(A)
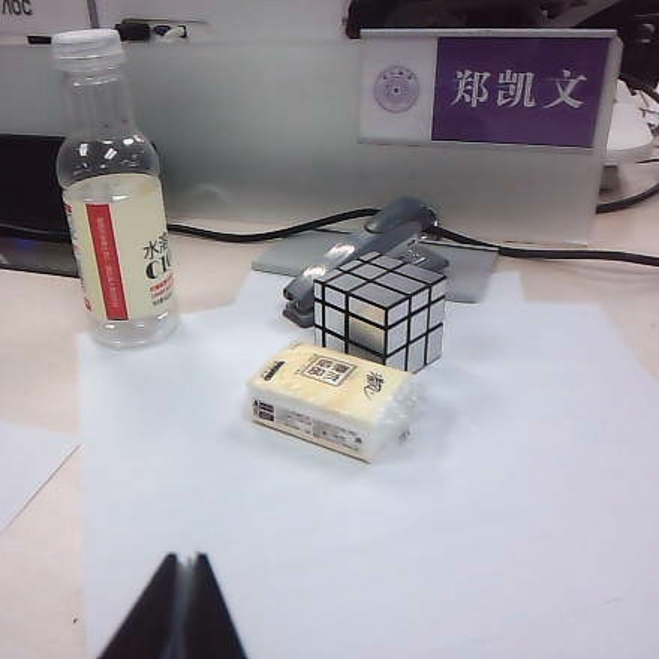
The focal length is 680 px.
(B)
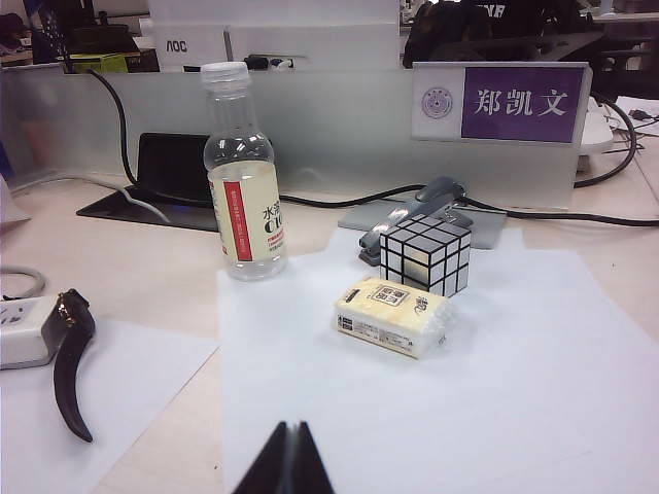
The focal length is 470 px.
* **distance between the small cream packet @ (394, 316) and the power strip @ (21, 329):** 29 cm
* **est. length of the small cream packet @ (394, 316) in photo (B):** 9 cm
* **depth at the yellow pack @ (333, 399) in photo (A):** 36 cm
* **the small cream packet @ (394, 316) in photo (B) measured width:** 5 cm
